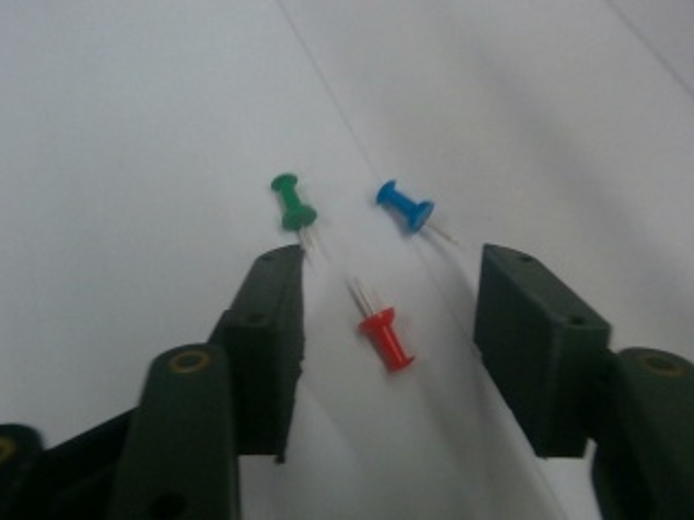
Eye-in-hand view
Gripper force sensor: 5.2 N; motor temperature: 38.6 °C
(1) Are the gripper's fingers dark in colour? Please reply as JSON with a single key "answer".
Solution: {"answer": "yes"}
(2) Is distance camera to the spot at pixel column 465, row 35 smaller than 6 cm? Write 1 for yes and 0 for no.
Solution: 0
(3) how far away is the red pin near column 387, row 334 from the camera in this shot
Use centimetres. No need to be exact.
Solution: 11
(4) Estimate how far the spot at pixel column 384, row 369 lies from the green pin near column 293, row 202 in the physical scene. Use centimetres. No need to be exact.
Solution: 5
(5) The spot at pixel column 584, row 436 vs the green pin near column 293, row 202: is the first one farther from the camera? Write 1 for yes and 0 for no.
Solution: 0
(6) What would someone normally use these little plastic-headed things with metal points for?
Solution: They are normally used to fasten paper or notes to a board or wall.
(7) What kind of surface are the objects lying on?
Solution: A plain white surface
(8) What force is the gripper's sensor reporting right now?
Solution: The gripper force sensor is reporting 5.2 N.
